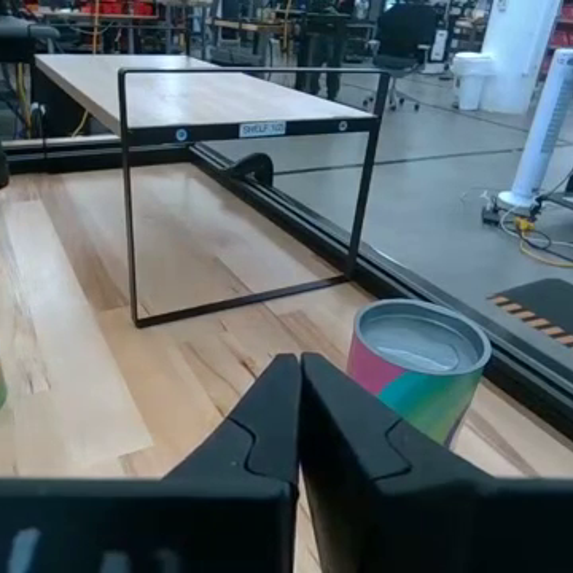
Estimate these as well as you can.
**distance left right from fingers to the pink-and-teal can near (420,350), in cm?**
Right 7.2 centimetres

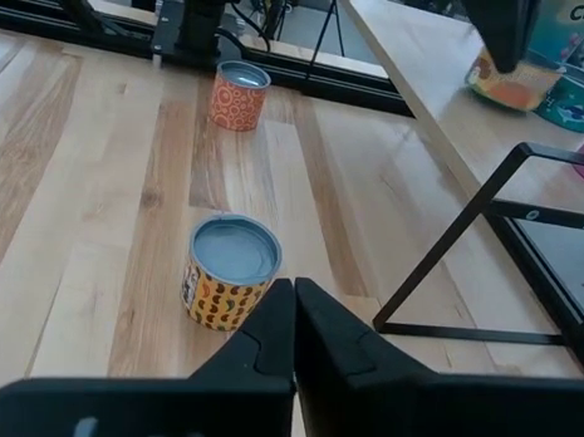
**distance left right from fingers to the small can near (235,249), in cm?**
Left 2.3 centimetres

